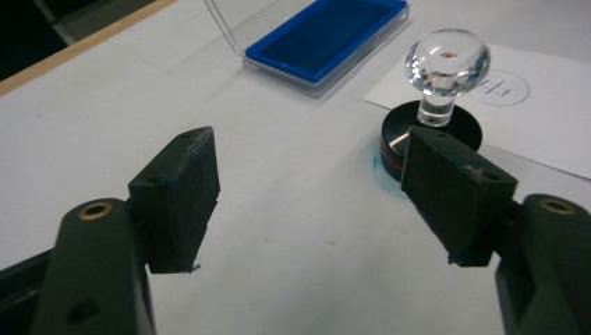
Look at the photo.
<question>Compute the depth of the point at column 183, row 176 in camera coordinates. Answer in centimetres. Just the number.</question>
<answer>8.0</answer>
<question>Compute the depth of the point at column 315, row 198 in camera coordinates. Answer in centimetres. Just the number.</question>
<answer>17.9</answer>
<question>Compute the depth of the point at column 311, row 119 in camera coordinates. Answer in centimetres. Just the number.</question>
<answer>22.2</answer>
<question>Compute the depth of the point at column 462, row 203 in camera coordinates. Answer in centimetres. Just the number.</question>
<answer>7.9</answer>
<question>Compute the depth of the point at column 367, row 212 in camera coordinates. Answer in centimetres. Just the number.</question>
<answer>16.7</answer>
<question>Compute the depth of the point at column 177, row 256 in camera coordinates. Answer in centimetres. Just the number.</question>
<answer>7.8</answer>
